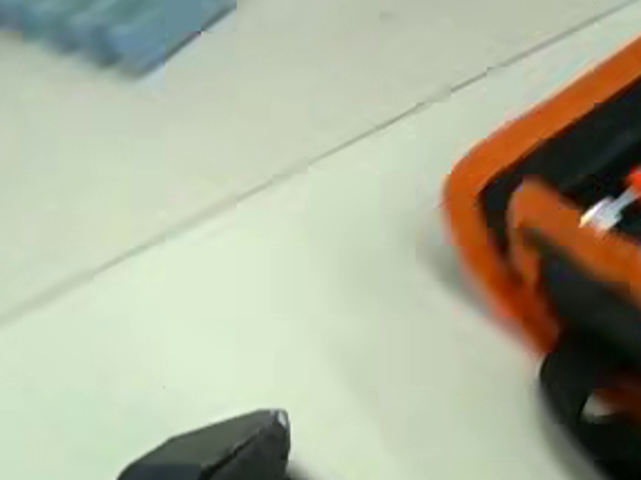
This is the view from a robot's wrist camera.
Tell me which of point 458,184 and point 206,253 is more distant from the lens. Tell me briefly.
Point 206,253, it's more distant.
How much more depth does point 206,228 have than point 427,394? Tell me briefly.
7.2 cm farther.
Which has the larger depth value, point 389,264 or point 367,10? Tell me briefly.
point 367,10
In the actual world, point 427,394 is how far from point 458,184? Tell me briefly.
Close to 5.9 cm.
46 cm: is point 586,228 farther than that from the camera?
No
